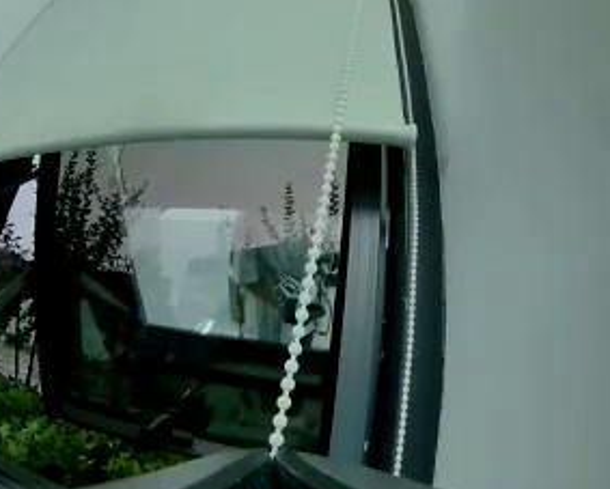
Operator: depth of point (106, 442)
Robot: 26 in
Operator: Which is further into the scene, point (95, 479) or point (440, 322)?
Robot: point (95, 479)
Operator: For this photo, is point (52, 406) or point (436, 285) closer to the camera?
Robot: point (436, 285)
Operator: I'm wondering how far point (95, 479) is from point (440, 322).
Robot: 32 in
